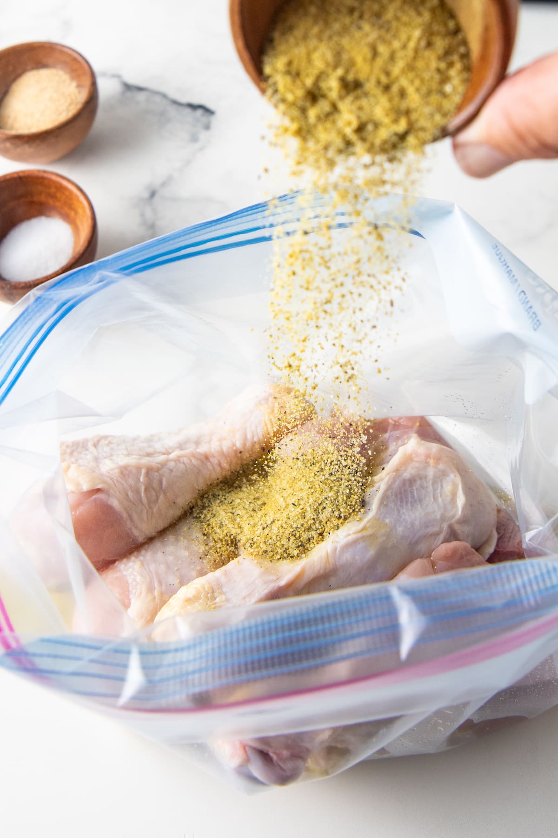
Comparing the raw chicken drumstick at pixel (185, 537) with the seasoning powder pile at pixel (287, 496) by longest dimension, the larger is the raw chicken drumstick.
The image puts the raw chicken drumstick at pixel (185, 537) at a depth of 16.5 in.
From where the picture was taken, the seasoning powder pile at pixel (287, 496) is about 16.4 in away.
